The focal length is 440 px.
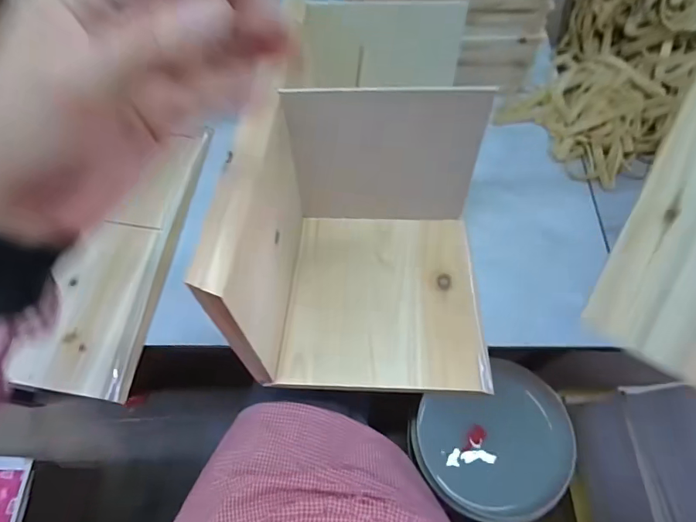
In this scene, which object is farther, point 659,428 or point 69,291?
point 659,428

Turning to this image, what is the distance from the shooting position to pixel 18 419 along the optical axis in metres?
1.142

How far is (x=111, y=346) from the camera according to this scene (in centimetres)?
47.7

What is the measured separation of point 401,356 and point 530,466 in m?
0.527

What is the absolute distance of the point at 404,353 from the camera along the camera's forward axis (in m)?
0.462

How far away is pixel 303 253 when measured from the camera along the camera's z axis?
0.518 meters

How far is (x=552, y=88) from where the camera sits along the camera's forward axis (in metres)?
0.610

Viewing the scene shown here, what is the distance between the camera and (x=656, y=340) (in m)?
0.246

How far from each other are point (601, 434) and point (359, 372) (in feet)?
1.441

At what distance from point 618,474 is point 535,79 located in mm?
577

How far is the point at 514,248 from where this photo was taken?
0.510m

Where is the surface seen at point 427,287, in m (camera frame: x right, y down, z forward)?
(0.088, 0.030, 0.493)

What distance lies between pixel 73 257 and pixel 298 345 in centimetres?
29.0

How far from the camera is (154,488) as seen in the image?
1.026 metres

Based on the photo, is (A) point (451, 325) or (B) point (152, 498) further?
(B) point (152, 498)

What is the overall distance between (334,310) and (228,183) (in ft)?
0.729

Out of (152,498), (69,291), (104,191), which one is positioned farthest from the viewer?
(152,498)

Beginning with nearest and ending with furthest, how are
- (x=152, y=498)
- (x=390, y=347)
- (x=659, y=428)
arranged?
(x=390, y=347) → (x=659, y=428) → (x=152, y=498)

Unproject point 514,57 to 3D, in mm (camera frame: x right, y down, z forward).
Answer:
(219, -267, 580)

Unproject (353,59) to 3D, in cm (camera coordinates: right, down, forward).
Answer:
(0.7, -23.5, 51.6)

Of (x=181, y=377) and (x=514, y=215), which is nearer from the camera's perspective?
(x=514, y=215)

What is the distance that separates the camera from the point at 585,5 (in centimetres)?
63.5

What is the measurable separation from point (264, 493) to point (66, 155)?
0.422 metres
